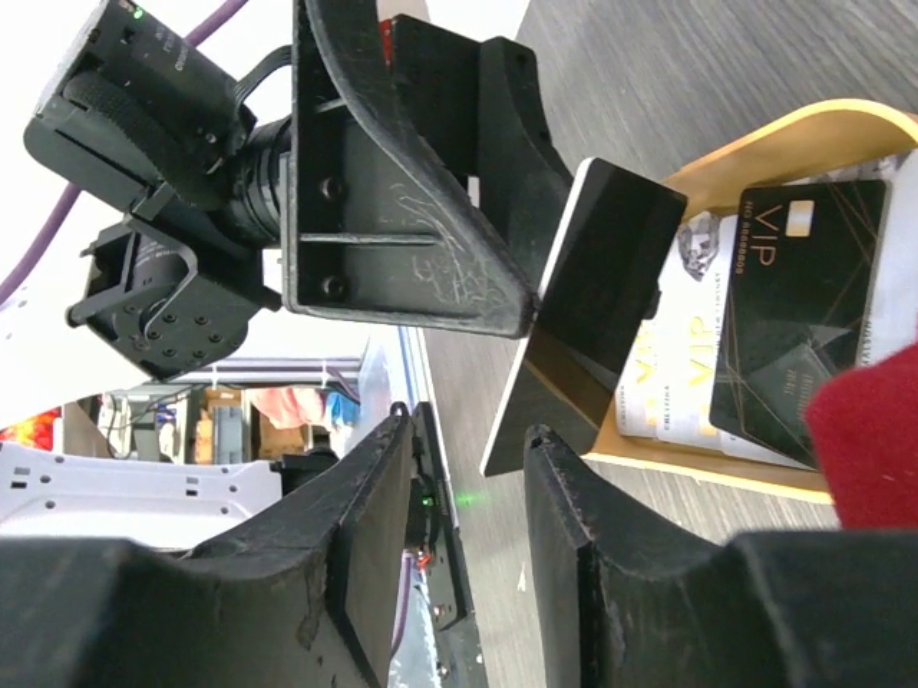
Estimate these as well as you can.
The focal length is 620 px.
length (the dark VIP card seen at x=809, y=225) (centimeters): 8
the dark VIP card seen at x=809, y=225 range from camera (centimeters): 19
